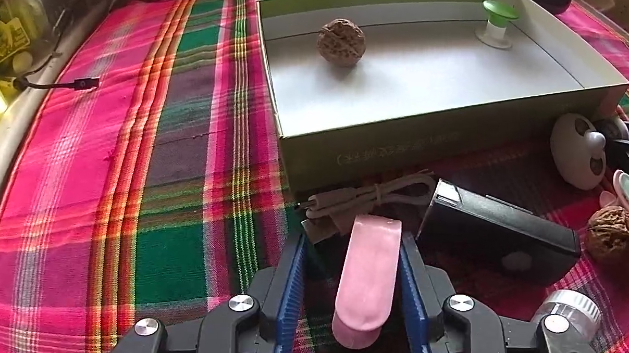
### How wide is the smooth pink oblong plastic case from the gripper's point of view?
roughly 1.8 cm

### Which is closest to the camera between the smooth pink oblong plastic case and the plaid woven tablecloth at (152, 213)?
the smooth pink oblong plastic case

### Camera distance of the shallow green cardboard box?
roughly 13.6 cm

